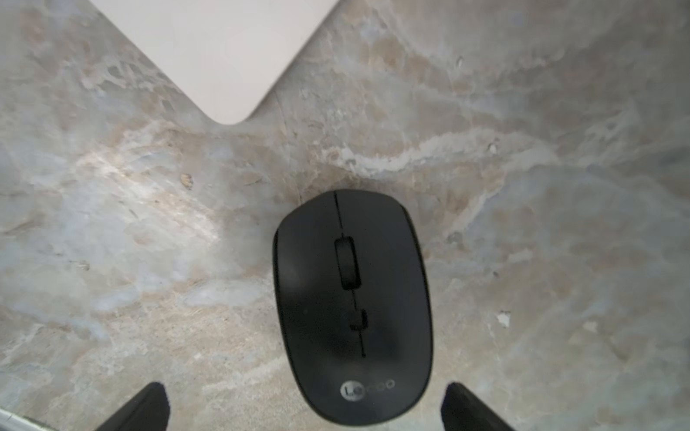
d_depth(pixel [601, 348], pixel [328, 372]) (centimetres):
6.1
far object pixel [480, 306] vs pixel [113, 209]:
pixel [480, 306]
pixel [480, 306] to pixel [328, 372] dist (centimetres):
8.6
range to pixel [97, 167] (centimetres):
10.8
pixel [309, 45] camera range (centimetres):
11.1
